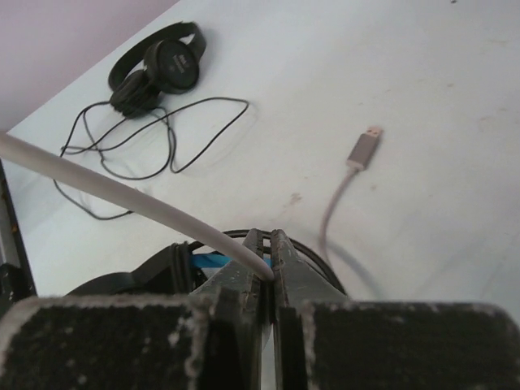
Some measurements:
For the padded earcup seen at column 135, row 95, the width is 5.9 centimetres.
The padded earcup seen at column 135, row 95 and the small black headset seen at column 171, row 57 sit about 6.7 centimetres from each other.
The estimated depth of the padded earcup seen at column 135, row 95 from the camera is 44.6 centimetres.
